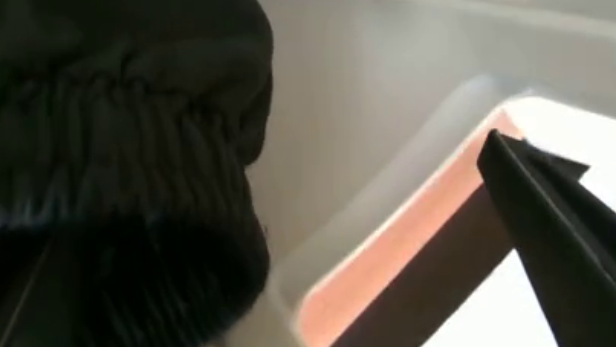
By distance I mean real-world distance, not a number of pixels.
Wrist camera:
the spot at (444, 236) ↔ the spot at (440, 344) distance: 12 centimetres
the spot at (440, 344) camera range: 49 centimetres
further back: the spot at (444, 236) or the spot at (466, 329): The spot at (444, 236)
